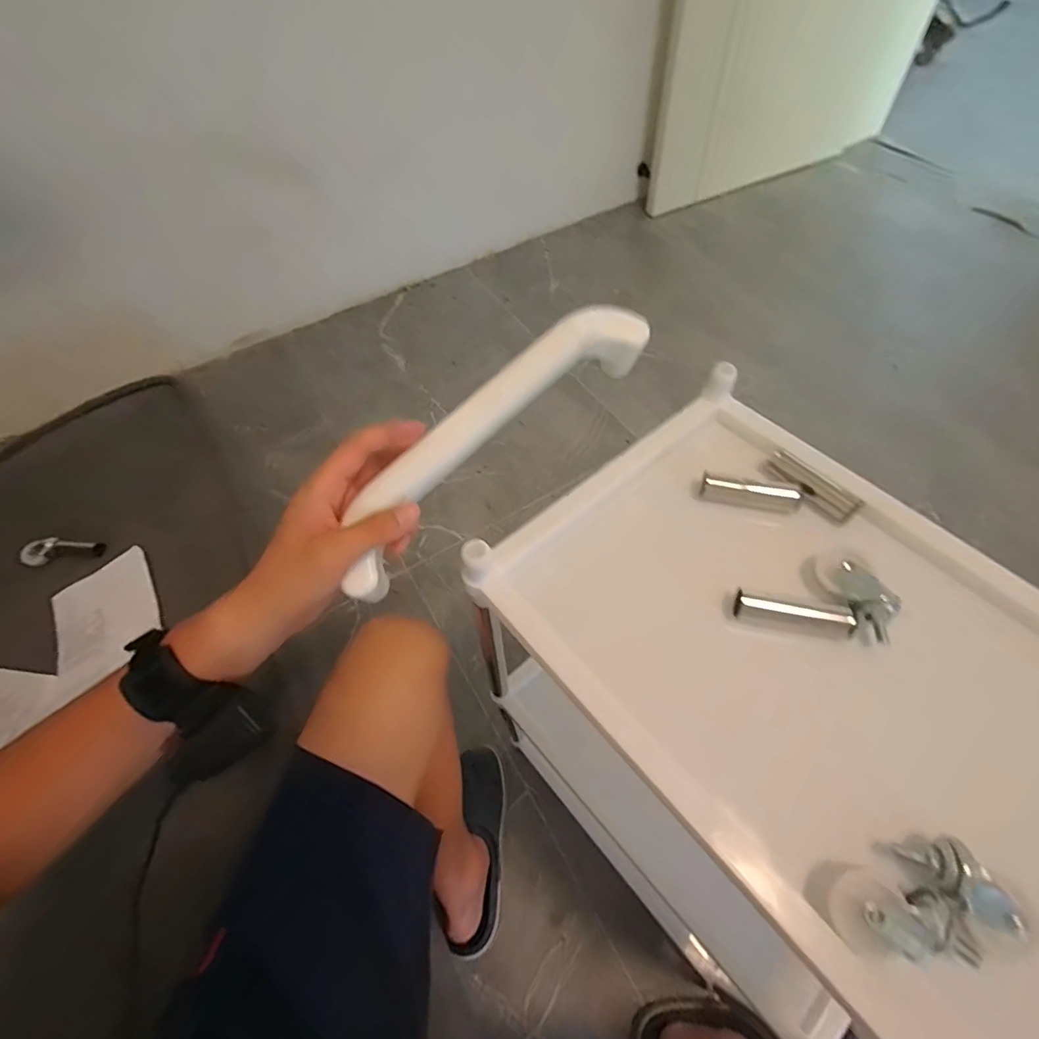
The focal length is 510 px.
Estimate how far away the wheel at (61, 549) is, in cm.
80.7
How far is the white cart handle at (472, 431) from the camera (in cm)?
37.5
